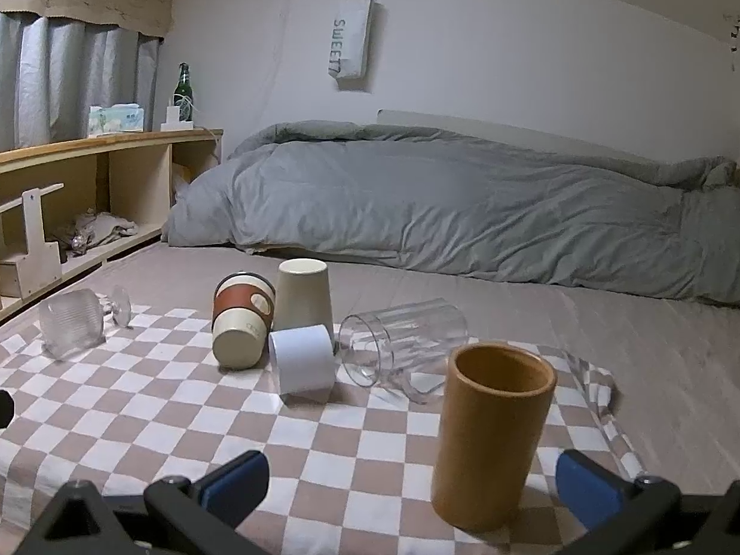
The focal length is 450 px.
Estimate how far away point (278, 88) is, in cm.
128.9
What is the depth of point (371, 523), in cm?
29.7
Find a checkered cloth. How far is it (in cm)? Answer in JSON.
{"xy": [142, 407], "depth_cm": 37.4}
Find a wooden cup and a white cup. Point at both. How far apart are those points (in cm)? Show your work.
Wooden cup: at (497, 396), depth ≈ 25.0 cm
White cup: at (305, 280), depth ≈ 46.5 cm
Difference in the image plane ≈ 19.2 cm
Depth difference = 46.5 - 25.0 = 21.5 cm
Straight-line distance = √(difference in the image plane² + depth difference²) = √(19.2² + 21.5²) = 28.8 cm
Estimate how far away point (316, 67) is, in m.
1.260
